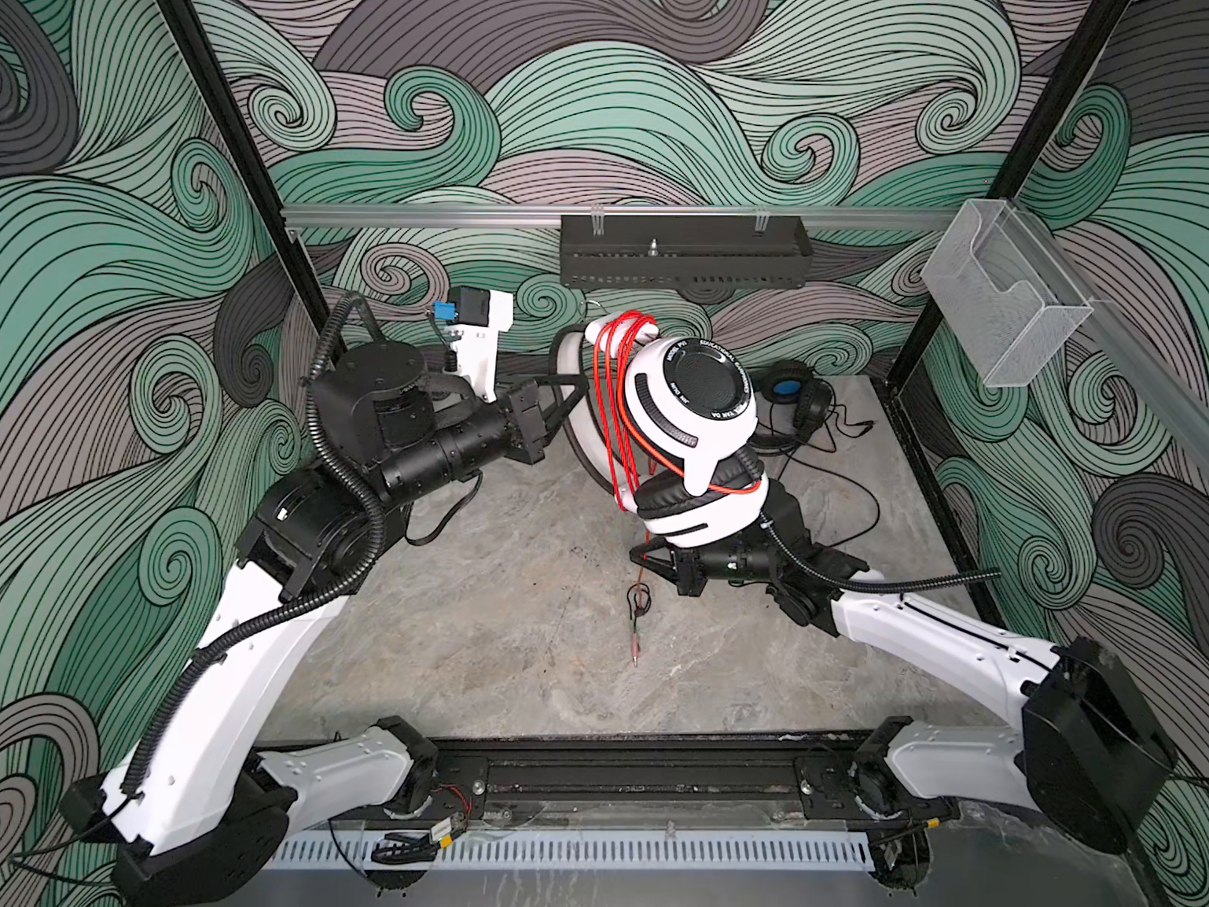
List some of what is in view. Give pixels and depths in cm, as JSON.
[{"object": "black headphone cable", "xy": [869, 424], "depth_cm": 117.3}, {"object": "black perforated metal tray", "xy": [741, 252], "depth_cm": 99.2}, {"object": "black base rail", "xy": [821, 775], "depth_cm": 74.8}]
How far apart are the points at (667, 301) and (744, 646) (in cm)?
65.8
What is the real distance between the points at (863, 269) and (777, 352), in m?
0.238
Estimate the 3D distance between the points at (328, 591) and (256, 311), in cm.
77.5
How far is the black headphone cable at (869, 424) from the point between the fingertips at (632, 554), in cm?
67.7
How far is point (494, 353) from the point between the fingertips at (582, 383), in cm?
10.4
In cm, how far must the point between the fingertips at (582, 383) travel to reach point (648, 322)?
11.9
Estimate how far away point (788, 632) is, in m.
0.890
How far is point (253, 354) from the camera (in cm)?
93.8
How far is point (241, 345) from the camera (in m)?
0.910
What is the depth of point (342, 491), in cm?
38.4
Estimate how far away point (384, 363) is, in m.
0.380
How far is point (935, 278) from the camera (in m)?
1.023
